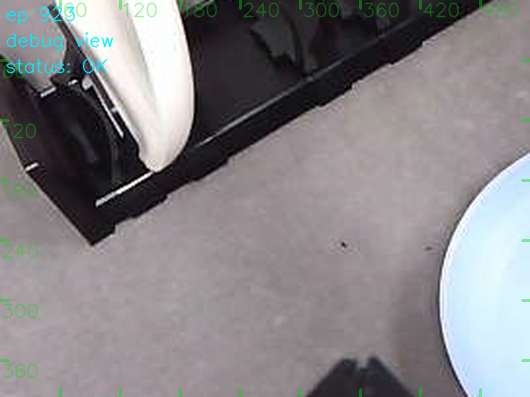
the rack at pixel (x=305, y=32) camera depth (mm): 552
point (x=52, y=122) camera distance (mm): 560
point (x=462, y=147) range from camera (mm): 502
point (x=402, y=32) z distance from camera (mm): 537
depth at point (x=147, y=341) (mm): 493
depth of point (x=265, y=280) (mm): 493
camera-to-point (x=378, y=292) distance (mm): 470
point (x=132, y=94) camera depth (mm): 499
